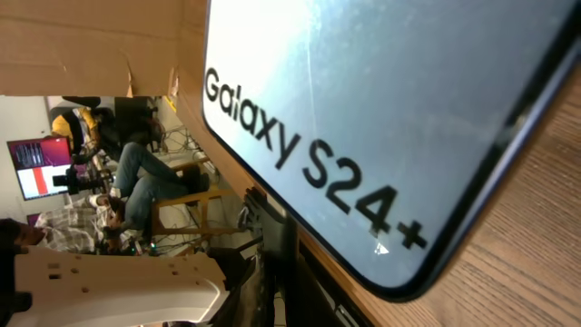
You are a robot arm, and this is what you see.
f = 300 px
- Could you tell me the side and height adjustment to line the gripper up with the phone, in centimetres? Don't use digits.
- one centimetre to the right, six centimetres up
- How far is the phone from where the picture was taken, in centimetres? Don't use digits.
- four centimetres
